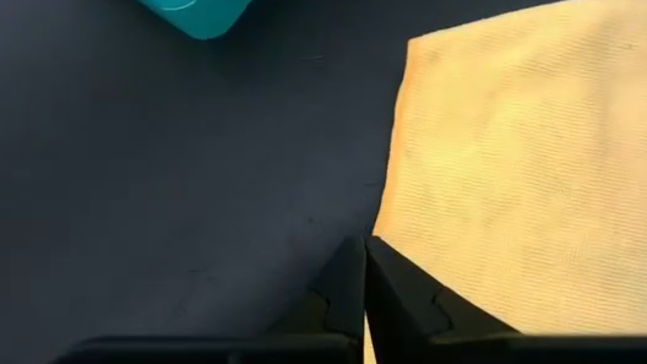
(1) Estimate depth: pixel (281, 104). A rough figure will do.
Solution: From the lens, pixel (281, 104) is about 230mm away.
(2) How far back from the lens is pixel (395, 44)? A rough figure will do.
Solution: Looking through the camera, pixel (395, 44) is about 229mm away.
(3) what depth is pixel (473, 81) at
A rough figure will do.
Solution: Pixel (473, 81) lies at roughly 218mm from the camera.
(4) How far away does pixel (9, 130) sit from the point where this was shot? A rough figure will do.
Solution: Pixel (9, 130) appears at a camera distance of 238mm.
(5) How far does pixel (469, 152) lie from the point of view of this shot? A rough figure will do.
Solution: The image puts pixel (469, 152) at a depth of 212mm.
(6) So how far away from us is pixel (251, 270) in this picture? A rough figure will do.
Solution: Pixel (251, 270) sits 215mm from the camera.
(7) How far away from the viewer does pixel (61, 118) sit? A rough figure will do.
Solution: Pixel (61, 118) has a depth from the camera of 238mm.
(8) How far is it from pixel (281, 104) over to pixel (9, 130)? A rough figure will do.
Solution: The Euclidean distance from pixel (281, 104) to pixel (9, 130) measures 165mm.
